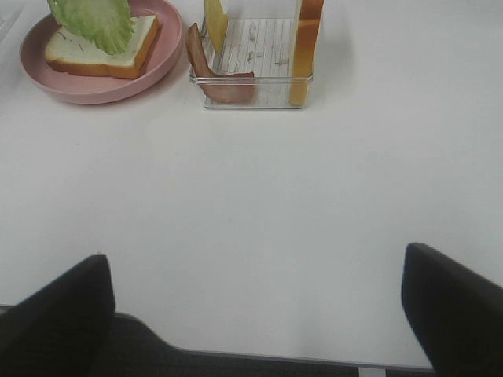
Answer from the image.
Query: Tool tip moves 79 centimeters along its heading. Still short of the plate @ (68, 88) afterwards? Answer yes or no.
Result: no
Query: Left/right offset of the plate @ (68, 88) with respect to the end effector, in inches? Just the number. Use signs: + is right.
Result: -8.3
